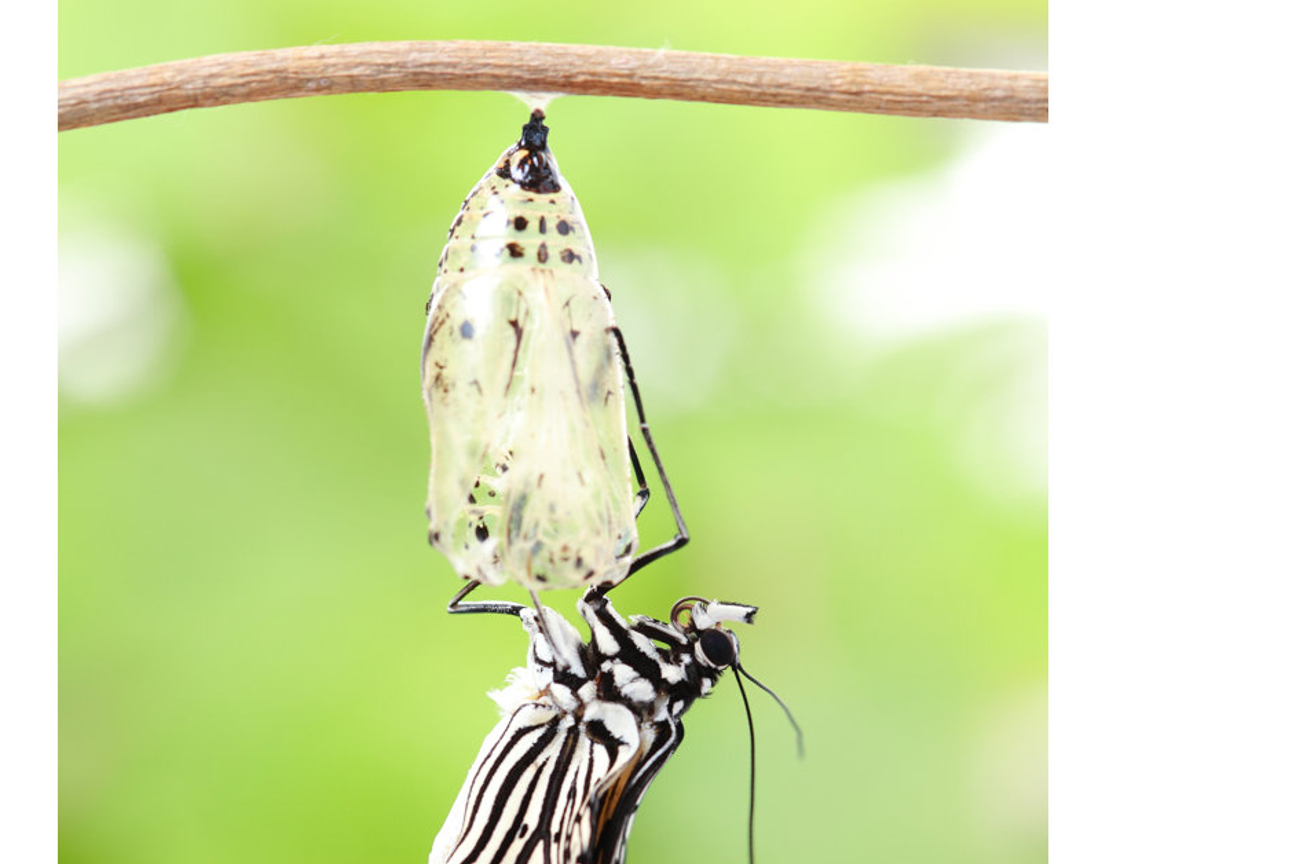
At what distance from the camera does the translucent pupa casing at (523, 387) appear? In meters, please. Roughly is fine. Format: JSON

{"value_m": 0.12}

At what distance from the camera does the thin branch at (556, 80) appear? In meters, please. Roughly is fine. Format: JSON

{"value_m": 0.12}

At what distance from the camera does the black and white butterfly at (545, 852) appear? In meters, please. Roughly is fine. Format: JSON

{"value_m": 0.13}

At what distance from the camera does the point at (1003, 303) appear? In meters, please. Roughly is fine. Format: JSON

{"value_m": 0.18}

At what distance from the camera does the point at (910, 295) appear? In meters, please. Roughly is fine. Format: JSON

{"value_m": 0.18}

